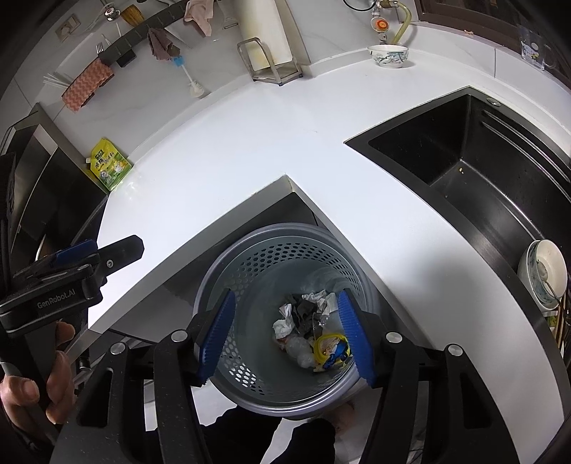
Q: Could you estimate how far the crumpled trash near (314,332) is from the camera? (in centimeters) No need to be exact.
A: 43cm.
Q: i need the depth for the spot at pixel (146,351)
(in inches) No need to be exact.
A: 3in.
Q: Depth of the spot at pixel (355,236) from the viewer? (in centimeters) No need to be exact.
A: 20cm.
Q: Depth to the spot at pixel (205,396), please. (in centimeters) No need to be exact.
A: 88cm.
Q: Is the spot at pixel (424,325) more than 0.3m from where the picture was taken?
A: Nope.
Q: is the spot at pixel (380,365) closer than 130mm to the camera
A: Yep.
